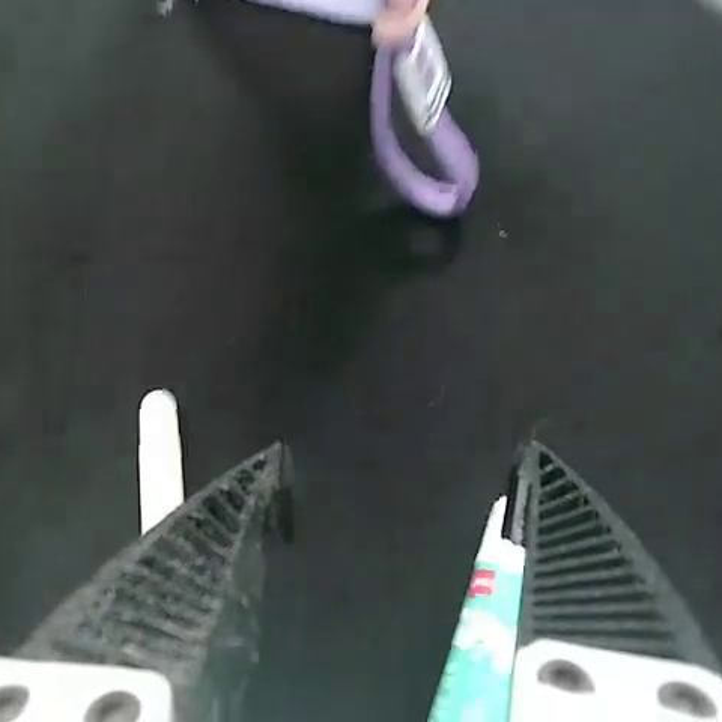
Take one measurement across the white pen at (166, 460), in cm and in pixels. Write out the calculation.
Actual span ≈ 1.4 cm
Edge pixels: (137, 462), (182, 460)
Apparent span = sqrt((182 - 137)^2 + (462 - 460)^2) = 45 px
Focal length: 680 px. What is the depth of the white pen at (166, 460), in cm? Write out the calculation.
Distance = focal length * actual span / apparent span = 680 * 1.4 / 45 = 21.2 cm
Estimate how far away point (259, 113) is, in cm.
29.2
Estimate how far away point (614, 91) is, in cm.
32.5
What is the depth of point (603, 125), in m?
0.31
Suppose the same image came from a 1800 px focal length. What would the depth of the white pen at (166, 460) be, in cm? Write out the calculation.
Distance = focal length * actual span / apparent span = 1800 * 1.4 / 45 = 56.0 cm
